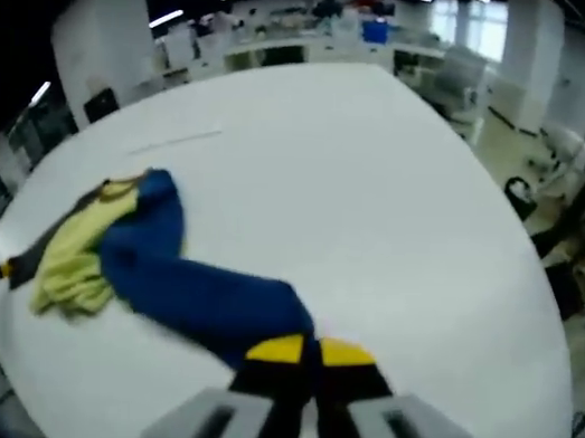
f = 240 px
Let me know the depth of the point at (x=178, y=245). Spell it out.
twenty-two centimetres
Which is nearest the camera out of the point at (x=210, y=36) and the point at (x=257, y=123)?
the point at (x=257, y=123)
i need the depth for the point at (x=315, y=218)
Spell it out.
twenty-three centimetres
